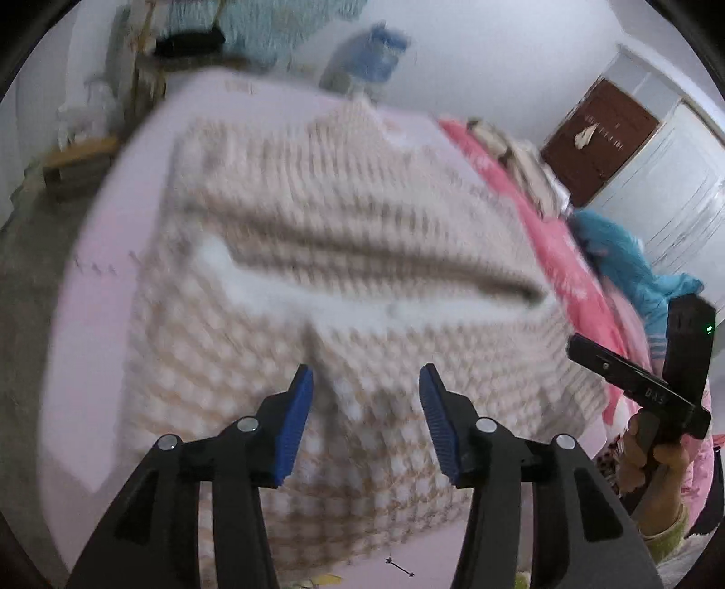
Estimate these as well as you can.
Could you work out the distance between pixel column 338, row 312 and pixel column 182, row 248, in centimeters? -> 9.8
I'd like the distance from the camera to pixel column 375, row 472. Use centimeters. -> 11.5
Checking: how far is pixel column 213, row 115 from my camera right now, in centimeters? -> 25.3
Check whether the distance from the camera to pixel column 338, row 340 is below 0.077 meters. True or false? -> false
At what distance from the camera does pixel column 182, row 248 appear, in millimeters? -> 126
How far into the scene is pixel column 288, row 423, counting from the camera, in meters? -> 0.080
